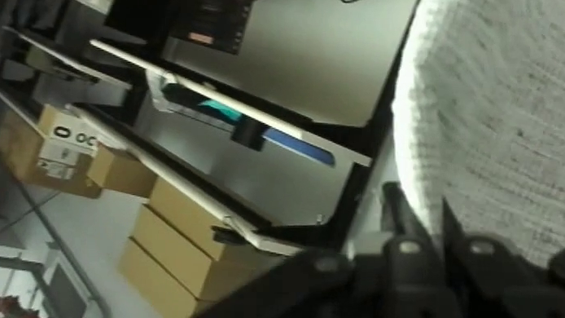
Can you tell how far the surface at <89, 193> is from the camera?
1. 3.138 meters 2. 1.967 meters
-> 1
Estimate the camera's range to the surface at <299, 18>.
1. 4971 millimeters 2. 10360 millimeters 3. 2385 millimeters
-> 3
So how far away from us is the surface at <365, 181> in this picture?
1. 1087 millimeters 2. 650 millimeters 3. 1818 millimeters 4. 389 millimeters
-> 3
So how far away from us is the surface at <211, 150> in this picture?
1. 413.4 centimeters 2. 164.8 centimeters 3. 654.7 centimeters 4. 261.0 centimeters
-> 4
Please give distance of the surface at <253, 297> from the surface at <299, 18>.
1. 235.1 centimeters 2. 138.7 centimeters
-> 1
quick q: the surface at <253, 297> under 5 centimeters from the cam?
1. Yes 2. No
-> 2
